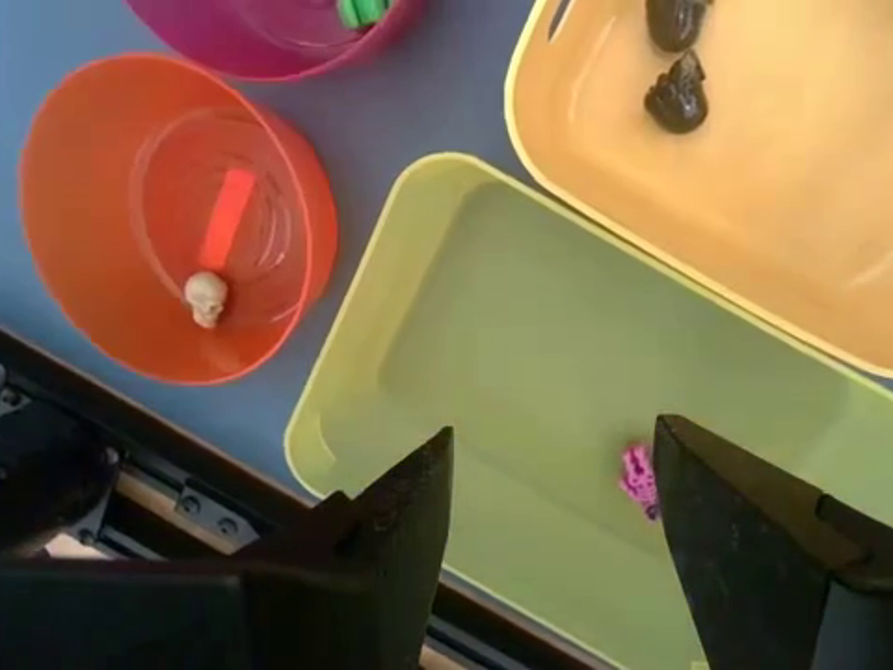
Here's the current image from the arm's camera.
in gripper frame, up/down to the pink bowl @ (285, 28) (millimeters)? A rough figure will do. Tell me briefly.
Around 90 millimeters up, I think.

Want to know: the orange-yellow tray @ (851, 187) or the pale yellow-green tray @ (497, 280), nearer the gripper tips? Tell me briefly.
I'd say the pale yellow-green tray.

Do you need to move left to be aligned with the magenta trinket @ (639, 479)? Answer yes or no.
no

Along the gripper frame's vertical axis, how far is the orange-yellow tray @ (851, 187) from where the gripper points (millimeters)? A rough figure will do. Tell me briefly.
It's 35 millimeters up.

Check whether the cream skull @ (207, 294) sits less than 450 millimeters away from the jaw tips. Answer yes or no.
yes

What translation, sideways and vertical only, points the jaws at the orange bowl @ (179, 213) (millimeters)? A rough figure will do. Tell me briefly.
Roughly 144 millimeters left and 19 millimeters up.

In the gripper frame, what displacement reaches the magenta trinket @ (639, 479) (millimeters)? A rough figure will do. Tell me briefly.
Move 54 millimeters right, 83 millimeters down and 119 millimeters forward.

